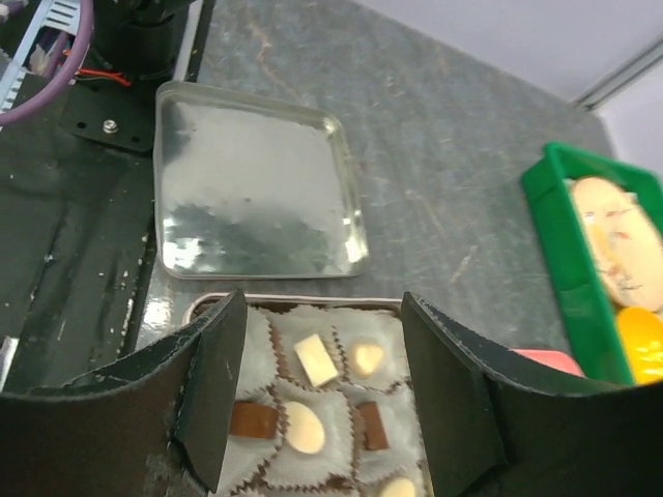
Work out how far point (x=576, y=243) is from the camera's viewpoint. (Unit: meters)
0.462 m
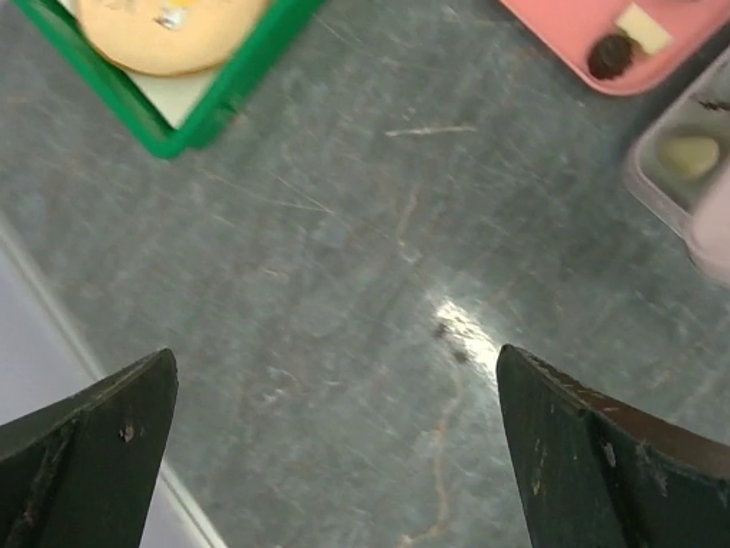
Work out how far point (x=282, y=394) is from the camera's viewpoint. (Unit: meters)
0.483 m
